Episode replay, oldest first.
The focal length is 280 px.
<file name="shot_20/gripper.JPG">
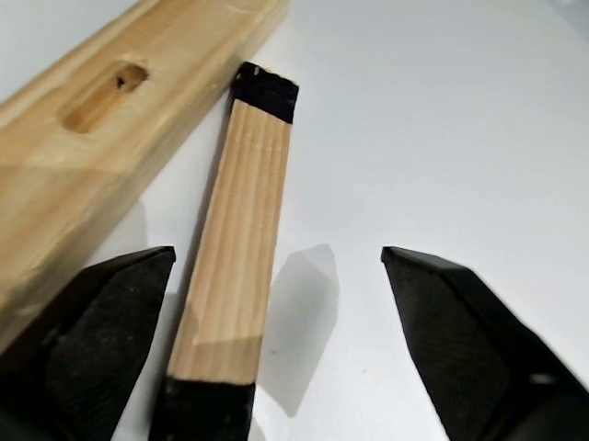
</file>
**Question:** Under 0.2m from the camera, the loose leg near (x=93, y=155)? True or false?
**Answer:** true

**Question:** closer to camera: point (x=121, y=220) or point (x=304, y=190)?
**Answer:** point (x=121, y=220)

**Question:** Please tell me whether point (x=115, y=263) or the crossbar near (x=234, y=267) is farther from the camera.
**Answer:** the crossbar near (x=234, y=267)

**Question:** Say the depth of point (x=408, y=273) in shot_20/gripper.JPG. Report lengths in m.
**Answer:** 0.083m

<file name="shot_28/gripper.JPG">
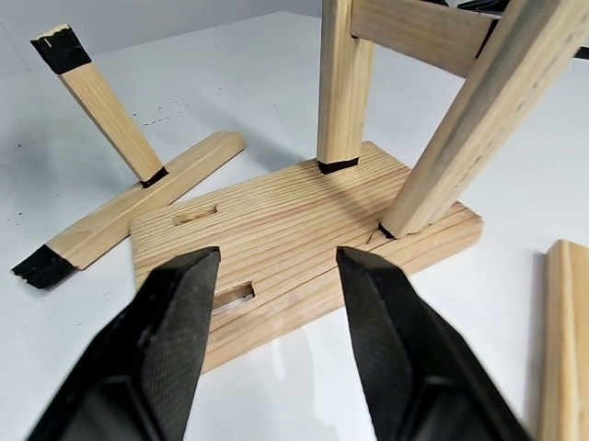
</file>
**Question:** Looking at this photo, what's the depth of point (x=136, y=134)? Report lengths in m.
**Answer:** 0.231m

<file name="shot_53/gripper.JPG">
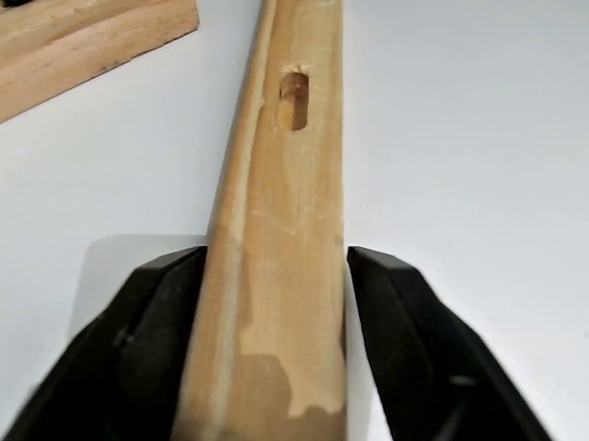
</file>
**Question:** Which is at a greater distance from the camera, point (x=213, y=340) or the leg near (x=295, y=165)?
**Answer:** the leg near (x=295, y=165)

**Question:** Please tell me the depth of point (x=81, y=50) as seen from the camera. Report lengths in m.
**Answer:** 0.137m

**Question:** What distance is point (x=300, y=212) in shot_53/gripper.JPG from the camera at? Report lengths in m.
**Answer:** 0.093m

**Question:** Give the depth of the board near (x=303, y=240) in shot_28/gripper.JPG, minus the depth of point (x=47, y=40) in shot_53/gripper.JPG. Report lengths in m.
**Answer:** 0.067m

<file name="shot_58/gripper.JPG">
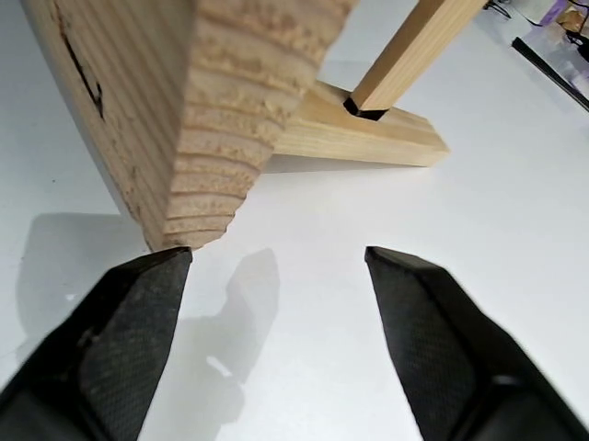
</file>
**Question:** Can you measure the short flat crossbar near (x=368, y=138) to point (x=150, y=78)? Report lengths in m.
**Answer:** 0.124m

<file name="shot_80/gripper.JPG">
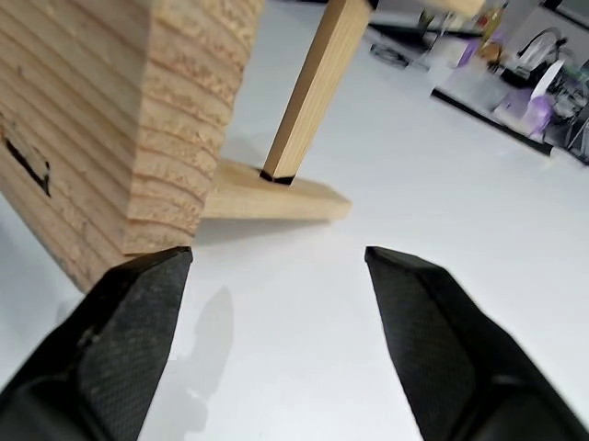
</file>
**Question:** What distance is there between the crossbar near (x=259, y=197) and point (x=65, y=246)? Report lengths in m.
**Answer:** 0.096m

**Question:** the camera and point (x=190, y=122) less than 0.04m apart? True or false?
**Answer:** false

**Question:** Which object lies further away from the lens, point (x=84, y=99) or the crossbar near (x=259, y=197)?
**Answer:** the crossbar near (x=259, y=197)

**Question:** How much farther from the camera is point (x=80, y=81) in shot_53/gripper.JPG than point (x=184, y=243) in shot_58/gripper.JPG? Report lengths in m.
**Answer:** 0.033m

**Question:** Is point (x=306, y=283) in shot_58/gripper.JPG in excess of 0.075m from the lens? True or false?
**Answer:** true

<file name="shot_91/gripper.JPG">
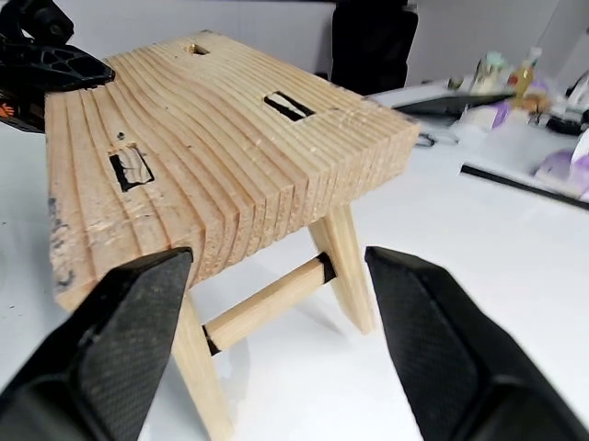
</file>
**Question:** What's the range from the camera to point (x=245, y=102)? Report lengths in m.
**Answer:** 0.179m

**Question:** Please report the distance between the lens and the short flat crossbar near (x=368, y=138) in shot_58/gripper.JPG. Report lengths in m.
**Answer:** 0.160m

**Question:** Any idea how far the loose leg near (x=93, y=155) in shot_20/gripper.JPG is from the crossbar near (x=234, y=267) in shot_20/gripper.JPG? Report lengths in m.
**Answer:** 0.057m

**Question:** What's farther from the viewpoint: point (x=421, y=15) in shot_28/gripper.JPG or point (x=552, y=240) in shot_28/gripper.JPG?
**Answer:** point (x=552, y=240) in shot_28/gripper.JPG

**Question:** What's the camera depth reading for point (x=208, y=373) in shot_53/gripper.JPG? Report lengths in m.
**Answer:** 0.070m

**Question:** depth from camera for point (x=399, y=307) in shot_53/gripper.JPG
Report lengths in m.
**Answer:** 0.066m

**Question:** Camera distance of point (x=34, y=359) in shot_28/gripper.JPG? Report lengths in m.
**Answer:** 0.178m

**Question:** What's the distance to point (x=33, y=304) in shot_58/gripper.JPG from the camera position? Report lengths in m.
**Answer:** 0.100m

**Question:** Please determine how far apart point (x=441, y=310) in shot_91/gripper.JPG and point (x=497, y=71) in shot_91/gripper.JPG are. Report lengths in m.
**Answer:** 1.184m

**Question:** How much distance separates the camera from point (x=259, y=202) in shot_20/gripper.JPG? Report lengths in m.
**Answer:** 0.112m

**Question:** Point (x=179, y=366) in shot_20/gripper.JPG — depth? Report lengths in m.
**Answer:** 0.085m

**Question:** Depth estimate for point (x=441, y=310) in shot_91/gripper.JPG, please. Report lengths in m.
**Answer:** 0.061m

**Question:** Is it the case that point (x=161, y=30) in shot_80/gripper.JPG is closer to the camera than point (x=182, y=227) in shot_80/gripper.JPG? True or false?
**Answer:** true

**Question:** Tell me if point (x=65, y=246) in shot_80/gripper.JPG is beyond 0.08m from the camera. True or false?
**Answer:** true

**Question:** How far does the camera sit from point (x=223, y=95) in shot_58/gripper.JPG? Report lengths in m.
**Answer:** 0.062m

